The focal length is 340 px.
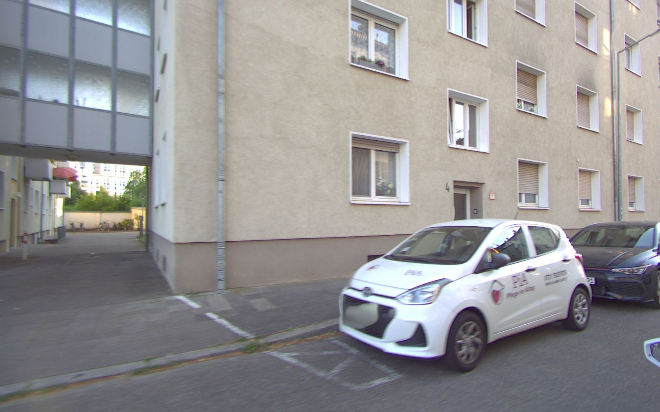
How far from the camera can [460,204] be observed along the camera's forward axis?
10632mm

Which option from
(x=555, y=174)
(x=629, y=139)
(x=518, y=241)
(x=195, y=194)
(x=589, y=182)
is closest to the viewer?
(x=518, y=241)

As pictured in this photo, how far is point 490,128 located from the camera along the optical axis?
407 inches

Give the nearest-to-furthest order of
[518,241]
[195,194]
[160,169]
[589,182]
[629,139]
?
[518,241]
[195,194]
[160,169]
[589,182]
[629,139]

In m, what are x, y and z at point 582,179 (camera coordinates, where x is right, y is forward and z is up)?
(10.26, 13.91, 1.15)

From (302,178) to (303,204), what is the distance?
1.69ft

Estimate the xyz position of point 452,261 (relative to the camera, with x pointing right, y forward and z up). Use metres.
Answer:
(1.27, 3.57, -0.53)

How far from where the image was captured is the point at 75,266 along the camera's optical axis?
8.33 metres

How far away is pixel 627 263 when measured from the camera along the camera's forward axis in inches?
224

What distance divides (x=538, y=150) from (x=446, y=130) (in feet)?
15.1

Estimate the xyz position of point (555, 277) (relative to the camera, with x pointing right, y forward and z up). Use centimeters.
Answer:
(290, 441, -87)

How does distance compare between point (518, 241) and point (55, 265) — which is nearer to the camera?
point (518, 241)

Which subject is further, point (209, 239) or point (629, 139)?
point (629, 139)

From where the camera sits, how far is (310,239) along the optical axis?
7.17 meters

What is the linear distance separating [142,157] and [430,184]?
425 inches

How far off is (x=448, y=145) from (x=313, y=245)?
489 centimetres

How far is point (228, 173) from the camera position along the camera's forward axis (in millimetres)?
6284

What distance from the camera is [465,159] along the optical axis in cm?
970

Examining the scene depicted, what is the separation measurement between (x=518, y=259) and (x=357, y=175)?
15.8ft

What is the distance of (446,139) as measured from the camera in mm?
9361

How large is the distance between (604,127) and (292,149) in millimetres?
14606

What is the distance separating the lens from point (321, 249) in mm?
7267

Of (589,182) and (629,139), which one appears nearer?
(589,182)
